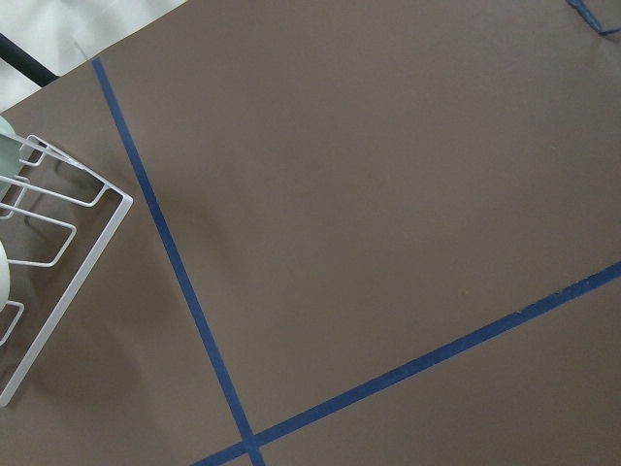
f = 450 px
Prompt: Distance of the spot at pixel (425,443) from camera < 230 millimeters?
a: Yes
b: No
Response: b

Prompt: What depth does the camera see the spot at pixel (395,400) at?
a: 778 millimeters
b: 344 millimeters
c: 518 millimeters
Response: b

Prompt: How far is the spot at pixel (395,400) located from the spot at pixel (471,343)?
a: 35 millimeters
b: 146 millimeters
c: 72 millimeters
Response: c

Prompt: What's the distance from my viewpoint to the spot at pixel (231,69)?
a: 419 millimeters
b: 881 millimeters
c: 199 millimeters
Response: a

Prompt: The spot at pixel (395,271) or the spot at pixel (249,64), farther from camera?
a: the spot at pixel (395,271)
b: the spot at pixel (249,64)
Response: b

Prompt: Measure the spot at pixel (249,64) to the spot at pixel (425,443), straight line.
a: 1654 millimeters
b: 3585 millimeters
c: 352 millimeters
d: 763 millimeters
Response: c

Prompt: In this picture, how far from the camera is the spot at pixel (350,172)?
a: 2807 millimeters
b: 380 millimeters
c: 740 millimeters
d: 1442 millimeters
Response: b

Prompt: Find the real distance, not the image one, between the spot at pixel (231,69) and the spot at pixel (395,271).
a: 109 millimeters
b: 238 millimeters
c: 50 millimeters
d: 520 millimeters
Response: b

